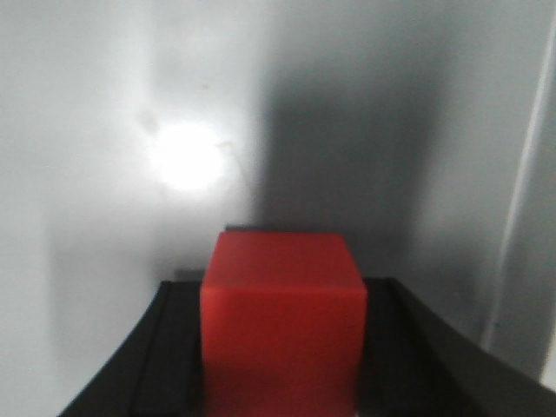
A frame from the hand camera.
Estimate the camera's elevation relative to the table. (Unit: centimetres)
12.9
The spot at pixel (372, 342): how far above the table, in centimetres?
4.8
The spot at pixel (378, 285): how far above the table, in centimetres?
2.1
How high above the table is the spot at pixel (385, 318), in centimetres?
3.7
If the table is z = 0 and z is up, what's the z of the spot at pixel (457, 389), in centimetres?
7.0
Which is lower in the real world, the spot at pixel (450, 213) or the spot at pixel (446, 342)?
spot at pixel (450, 213)
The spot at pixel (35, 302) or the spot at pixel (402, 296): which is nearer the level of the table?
spot at pixel (35, 302)
